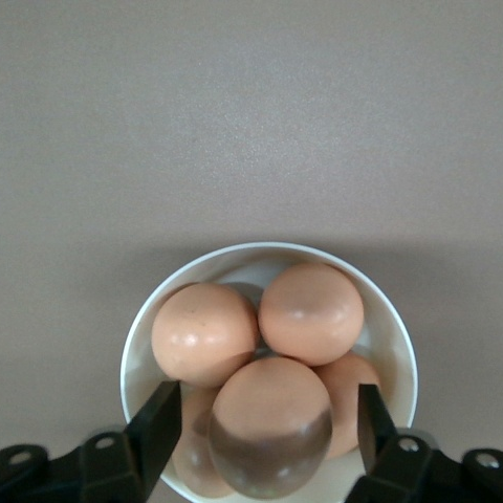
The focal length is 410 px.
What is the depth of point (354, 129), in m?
0.193
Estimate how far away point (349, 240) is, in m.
0.200
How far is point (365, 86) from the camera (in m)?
0.190
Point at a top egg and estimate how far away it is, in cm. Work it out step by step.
Pixel: (270, 420)
Edge pixels: (210, 428), (331, 428)
Span in the image = 331 - 210 = 121 px
True span ≈ 4.3 cm
Depth = focal length * true span / span in the image = 410 * 4.3 / 121 = 14.6 cm
